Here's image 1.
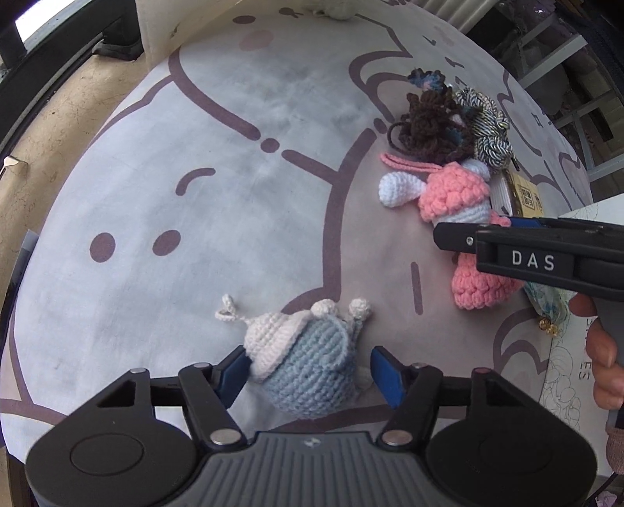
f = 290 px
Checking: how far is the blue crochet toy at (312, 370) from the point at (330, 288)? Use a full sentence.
The real-world distance between the blue crochet toy at (312, 370) and the point at (330, 288) is approximately 69 mm.
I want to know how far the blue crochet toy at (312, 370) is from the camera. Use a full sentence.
The depth at the blue crochet toy at (312, 370) is 122 mm.
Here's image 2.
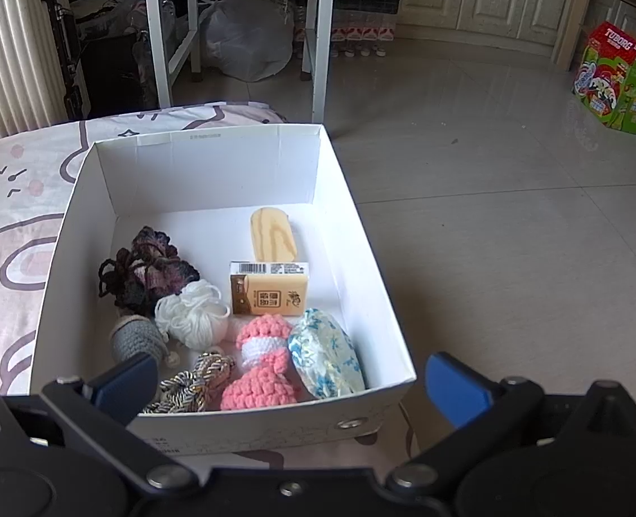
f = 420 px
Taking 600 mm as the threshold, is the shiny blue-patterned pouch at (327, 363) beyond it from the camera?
no
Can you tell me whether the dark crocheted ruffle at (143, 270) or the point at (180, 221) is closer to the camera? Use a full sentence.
Looking at the dark crocheted ruffle at (143, 270) and the point at (180, 221), the camera sits closer to the dark crocheted ruffle at (143, 270).
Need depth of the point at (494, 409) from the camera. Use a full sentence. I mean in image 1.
Measured from the camera, the point at (494, 409) is 62 mm away.
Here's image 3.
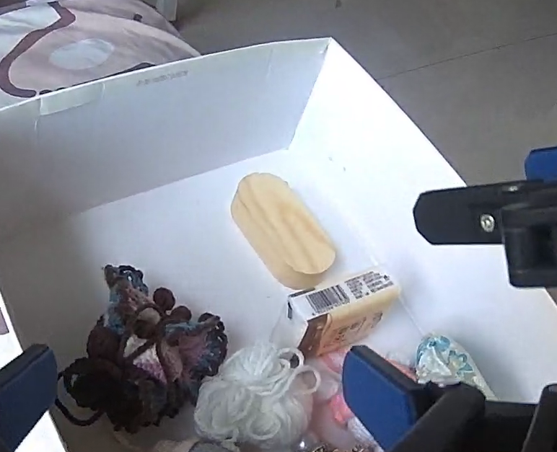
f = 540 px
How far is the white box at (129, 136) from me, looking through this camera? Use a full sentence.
The range from the camera to the white box at (129, 136) is 329 mm.
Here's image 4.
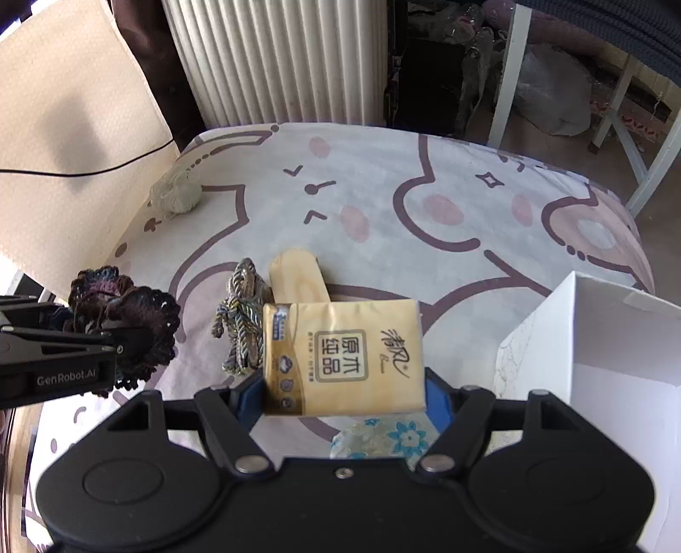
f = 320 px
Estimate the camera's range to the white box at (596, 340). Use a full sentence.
The picture puts the white box at (596, 340) at a depth of 168 mm.
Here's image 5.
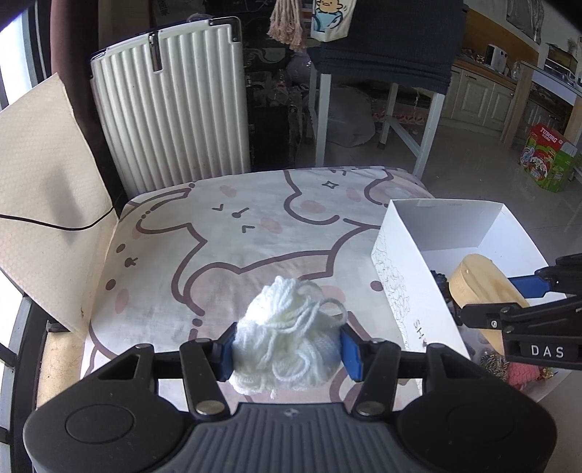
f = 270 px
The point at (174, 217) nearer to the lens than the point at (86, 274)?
no
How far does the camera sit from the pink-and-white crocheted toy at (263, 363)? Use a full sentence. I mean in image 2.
The estimated depth of the pink-and-white crocheted toy at (263, 363) from the camera is 331 mm.
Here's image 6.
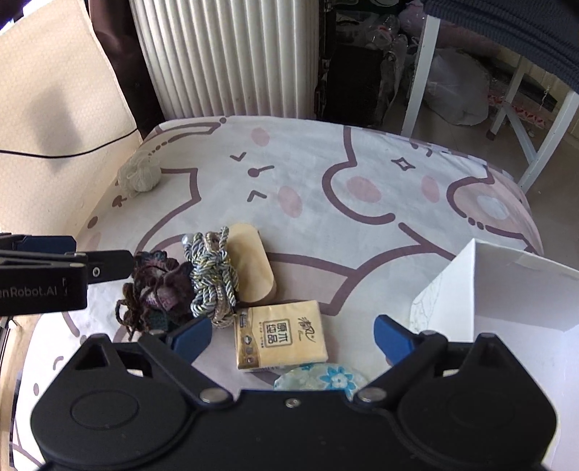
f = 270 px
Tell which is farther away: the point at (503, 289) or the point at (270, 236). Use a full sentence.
Between the point at (503, 289) and the point at (270, 236), the one lying at greater depth is the point at (270, 236).
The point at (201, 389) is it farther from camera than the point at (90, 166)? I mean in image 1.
no
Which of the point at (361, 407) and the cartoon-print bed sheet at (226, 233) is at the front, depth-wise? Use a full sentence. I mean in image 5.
Between the point at (361, 407) and the cartoon-print bed sheet at (226, 233), the lens is nearest to the point at (361, 407).
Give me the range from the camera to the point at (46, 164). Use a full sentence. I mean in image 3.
The camera is separated from the point at (46, 164) by 303 mm.
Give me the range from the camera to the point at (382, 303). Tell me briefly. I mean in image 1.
The depth at the point at (382, 303) is 188 mm.
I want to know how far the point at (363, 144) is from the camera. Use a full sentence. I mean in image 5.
The camera is separated from the point at (363, 144) by 1092 mm.
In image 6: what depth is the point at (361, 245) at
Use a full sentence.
The distance between the camera and the point at (361, 245) comes out to 294 mm.
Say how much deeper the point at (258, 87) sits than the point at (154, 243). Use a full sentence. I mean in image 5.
The distance from the camera to the point at (258, 87) minus the distance to the point at (154, 243) comes out to 312 mm.
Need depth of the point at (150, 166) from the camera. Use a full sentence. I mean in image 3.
The point at (150, 166) lies at roughly 367 mm from the camera.
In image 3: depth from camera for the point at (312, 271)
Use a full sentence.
The estimated depth of the point at (312, 271) from the camera is 362 mm.
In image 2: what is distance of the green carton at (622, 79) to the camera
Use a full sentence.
The distance from the camera to the green carton at (622, 79) is 1247 mm.
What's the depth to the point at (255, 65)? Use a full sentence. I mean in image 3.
The distance between the lens and the point at (255, 65) is 348 mm.
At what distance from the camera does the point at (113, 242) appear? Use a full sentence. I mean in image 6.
Measured from the camera, the point at (113, 242) is 301 mm away.
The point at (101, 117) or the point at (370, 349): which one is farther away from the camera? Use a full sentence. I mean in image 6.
Comparing the point at (101, 117) with the point at (370, 349), the object at greater depth is the point at (101, 117).
